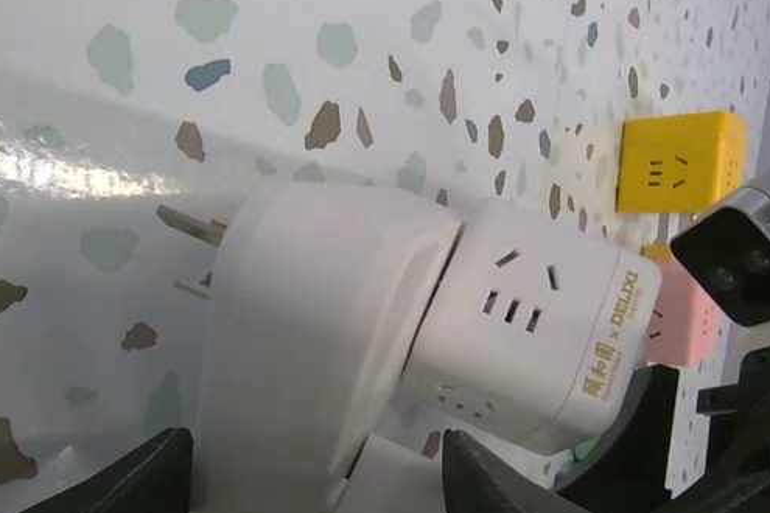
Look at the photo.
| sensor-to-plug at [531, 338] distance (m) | 0.158 |
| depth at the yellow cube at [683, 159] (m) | 0.363 |
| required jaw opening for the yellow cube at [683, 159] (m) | 0.072 |
